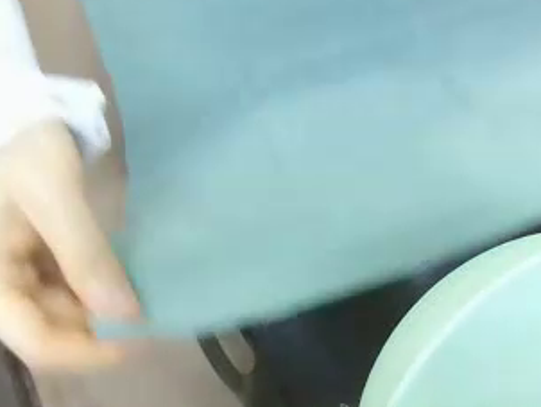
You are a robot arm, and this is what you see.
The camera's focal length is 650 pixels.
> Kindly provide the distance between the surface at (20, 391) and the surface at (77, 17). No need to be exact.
About 275mm
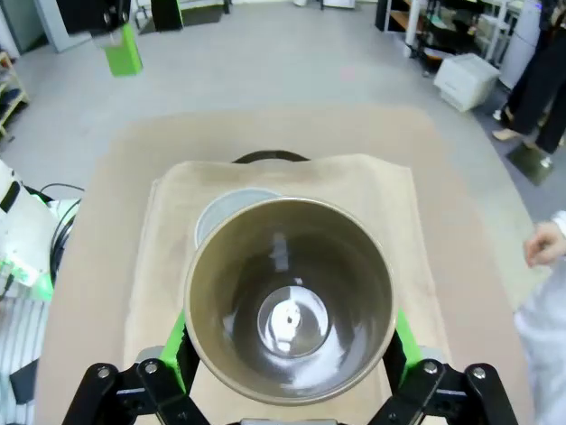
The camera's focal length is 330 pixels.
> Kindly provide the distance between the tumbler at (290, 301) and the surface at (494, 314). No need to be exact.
About 307mm
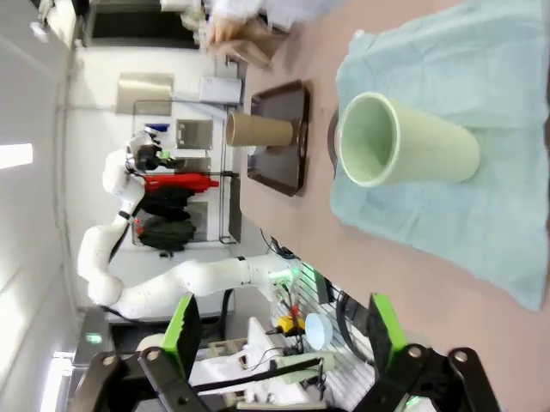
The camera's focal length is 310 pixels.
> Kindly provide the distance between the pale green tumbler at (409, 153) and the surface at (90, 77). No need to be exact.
About 4556mm
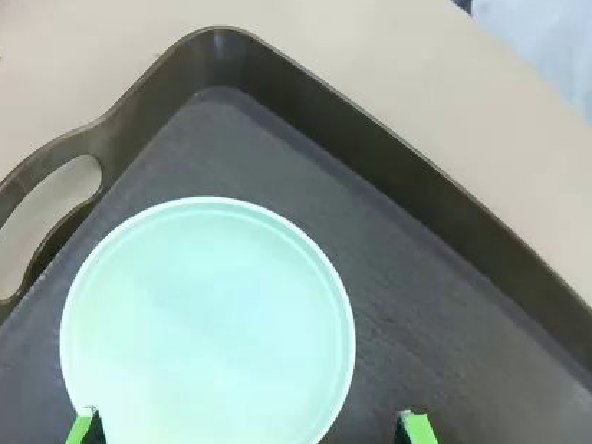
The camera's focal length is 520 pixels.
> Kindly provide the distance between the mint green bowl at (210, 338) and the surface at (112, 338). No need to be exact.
About 38mm
